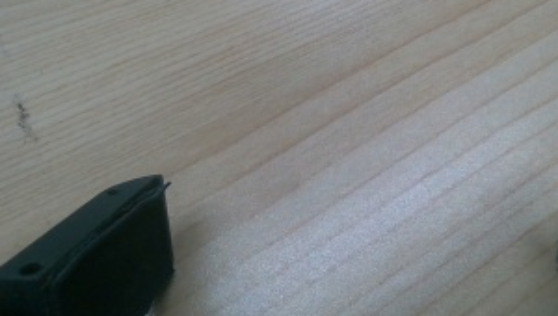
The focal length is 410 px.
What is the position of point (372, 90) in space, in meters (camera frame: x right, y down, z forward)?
(0.028, -0.020, 0.118)

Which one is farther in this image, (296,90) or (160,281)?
(296,90)

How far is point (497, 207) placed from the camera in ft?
0.319

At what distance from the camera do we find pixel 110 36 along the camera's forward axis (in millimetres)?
137

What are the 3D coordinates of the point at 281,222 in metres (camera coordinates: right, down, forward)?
(0.001, 0.016, 0.102)

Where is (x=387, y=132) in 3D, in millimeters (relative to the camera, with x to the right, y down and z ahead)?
(30, -7, 110)

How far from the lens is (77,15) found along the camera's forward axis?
0.470 ft

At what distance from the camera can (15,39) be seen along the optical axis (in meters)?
0.140

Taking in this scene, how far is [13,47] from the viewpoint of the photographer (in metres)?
0.139

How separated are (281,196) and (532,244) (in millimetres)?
63

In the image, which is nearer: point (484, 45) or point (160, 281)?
point (160, 281)

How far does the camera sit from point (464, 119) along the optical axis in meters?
0.110

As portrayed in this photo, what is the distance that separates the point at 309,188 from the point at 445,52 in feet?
0.203

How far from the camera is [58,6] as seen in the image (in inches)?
5.74

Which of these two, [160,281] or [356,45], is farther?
[356,45]

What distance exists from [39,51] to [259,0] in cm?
7.2

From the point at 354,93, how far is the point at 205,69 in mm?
46

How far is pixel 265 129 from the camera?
115 millimetres

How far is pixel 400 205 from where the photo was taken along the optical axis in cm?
10.0

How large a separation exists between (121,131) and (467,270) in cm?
9.9
